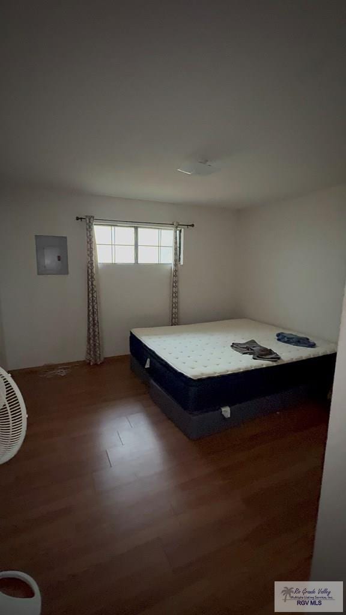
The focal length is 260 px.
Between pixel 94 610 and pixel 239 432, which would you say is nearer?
pixel 94 610

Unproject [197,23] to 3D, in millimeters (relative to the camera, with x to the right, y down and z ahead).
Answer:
(93, -1056, 952)

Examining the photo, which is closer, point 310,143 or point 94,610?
point 94,610

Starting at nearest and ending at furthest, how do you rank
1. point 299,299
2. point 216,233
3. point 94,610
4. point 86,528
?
point 94,610 < point 86,528 < point 299,299 < point 216,233

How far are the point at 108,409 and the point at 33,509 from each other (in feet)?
3.66

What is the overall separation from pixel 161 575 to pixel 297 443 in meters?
1.46

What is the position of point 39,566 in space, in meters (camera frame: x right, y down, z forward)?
(-0.66, 1.28, 1.27)

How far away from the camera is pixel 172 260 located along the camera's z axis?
13.8ft

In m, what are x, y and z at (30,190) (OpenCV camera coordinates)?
(-1.82, -1.49, 3.26)

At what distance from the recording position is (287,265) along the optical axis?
3701 mm

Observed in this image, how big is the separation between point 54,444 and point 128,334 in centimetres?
213

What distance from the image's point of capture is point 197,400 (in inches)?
84.4

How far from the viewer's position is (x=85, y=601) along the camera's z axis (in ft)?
3.75

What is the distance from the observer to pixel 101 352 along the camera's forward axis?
385cm

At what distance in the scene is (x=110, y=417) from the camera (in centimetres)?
251

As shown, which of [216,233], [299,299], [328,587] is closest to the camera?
[328,587]

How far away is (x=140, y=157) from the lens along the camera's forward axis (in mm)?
2191

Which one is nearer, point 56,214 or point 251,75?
point 251,75

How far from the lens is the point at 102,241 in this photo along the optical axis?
3861mm

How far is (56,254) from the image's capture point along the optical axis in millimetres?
3492

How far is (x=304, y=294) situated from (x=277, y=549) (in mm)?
2859

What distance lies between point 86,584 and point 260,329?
128 inches

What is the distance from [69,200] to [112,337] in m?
2.05
